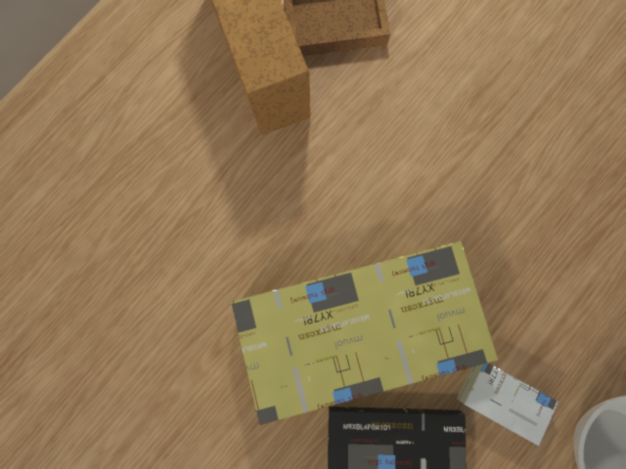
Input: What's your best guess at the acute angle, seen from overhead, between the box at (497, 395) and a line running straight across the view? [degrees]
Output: 29 deg
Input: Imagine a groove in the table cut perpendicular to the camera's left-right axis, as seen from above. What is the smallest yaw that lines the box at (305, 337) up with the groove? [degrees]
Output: 77 deg
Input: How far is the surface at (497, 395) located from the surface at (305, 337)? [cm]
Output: 17.6 centimetres
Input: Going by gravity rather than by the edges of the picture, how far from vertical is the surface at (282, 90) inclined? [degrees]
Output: 0 deg
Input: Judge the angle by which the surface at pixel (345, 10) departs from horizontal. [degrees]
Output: 0 deg
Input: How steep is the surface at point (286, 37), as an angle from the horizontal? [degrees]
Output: 0 deg
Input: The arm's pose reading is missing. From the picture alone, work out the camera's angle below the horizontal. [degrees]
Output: 82 deg
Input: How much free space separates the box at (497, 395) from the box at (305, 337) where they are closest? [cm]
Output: 0.4 centimetres
